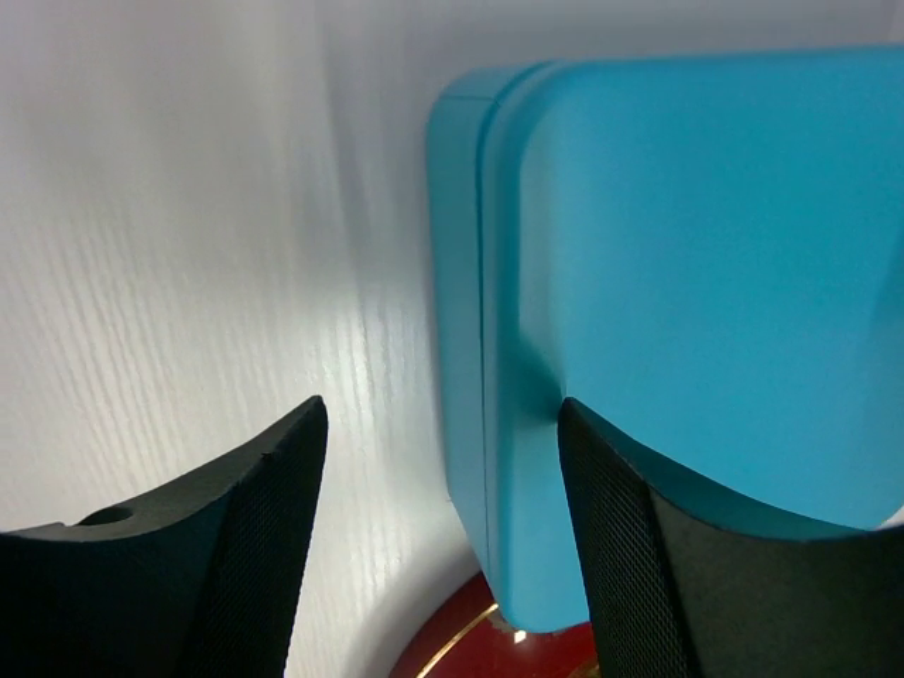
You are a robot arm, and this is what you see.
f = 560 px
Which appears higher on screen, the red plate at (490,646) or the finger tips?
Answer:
In the 2D image, the finger tips appear higher than the red plate at (490,646).
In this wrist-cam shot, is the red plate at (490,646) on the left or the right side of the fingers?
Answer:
For the red plate at (490,646), it's right.
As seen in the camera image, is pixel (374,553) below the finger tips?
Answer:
Yes.
